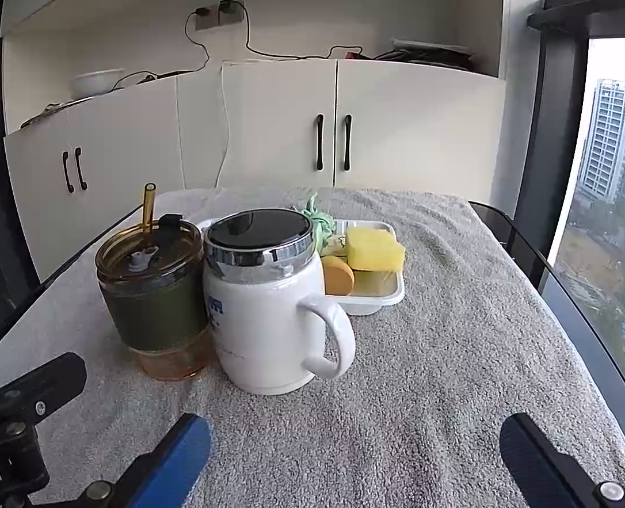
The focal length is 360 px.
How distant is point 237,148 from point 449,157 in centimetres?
49.4

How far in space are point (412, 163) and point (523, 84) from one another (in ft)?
1.115

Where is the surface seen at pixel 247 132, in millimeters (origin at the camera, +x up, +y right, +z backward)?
(291, -157, -792)

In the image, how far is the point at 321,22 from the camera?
99.9 cm

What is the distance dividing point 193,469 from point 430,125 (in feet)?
2.623

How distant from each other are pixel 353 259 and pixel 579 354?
0.257 meters

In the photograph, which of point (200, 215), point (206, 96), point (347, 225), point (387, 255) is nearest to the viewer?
point (387, 255)

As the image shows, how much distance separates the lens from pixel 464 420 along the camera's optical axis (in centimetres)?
21.7

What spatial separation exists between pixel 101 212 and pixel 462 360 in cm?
103.3

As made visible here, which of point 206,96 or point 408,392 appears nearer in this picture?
point 408,392

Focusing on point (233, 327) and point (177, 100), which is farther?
point (177, 100)

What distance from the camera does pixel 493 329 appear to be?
0.311 meters

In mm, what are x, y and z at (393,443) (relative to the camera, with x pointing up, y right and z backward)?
(-127, 53, -208)

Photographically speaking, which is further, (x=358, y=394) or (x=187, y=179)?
(x=187, y=179)

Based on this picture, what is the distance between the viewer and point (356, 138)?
2.532ft

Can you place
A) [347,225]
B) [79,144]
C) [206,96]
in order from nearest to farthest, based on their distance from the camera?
1. [347,225]
2. [206,96]
3. [79,144]

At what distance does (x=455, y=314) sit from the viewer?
1.094 ft

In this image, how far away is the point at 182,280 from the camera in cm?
23.4

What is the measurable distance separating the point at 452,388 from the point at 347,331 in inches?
4.26

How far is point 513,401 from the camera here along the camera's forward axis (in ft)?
0.747

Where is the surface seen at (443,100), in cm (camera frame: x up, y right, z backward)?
(35.7, 27.8, -70.4)

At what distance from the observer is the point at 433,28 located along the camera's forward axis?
96.0 centimetres

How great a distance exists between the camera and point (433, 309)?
347 millimetres
